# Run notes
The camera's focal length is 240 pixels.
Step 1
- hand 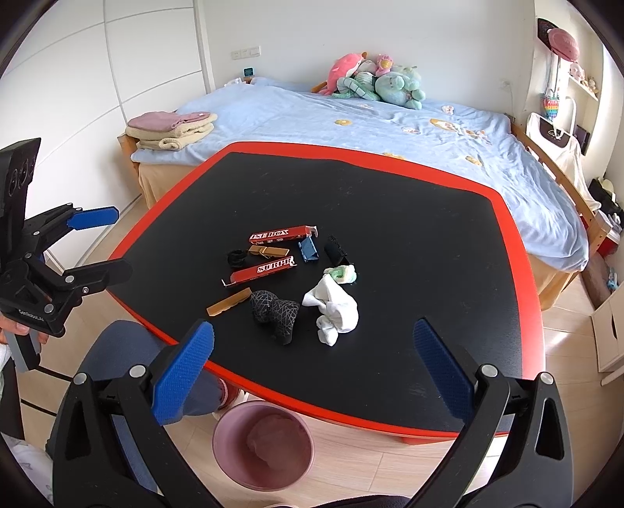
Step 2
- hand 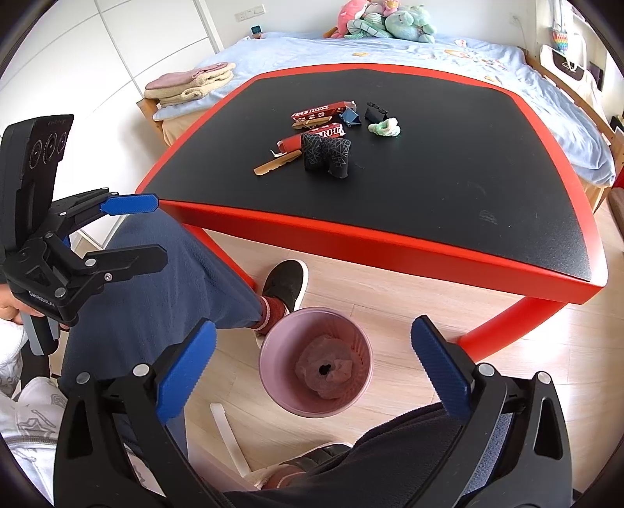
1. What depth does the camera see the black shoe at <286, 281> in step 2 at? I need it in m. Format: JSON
{"value_m": 0.665}
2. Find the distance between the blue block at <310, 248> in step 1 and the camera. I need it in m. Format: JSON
{"value_m": 0.315}
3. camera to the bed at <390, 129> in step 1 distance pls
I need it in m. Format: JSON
{"value_m": 0.809}
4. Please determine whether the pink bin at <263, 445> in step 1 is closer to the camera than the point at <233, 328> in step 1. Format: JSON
{"value": false}
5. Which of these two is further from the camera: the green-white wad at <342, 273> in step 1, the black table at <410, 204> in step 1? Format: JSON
{"value": "black table"}
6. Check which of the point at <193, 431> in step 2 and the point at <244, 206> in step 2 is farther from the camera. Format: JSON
{"value": "point at <193, 431> in step 2"}
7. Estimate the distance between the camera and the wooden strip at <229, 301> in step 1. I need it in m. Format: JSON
{"value_m": 0.273}
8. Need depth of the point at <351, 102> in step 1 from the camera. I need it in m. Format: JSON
{"value_m": 1.064}
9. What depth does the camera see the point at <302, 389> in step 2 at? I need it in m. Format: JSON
{"value_m": 0.503}
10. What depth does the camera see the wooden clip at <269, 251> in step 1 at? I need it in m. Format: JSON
{"value_m": 0.315}
